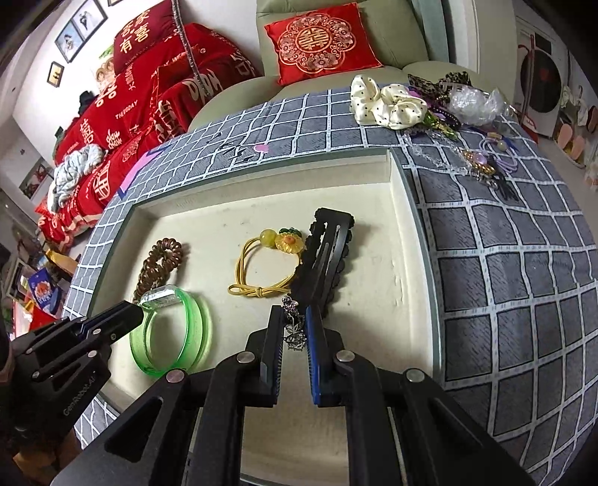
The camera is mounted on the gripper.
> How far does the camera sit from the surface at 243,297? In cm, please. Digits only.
15.6
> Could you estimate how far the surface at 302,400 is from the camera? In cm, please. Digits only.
11.2
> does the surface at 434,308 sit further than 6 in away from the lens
no
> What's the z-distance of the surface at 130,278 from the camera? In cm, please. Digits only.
21.0
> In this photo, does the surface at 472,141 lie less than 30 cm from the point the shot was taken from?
yes
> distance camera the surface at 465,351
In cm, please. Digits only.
9.7
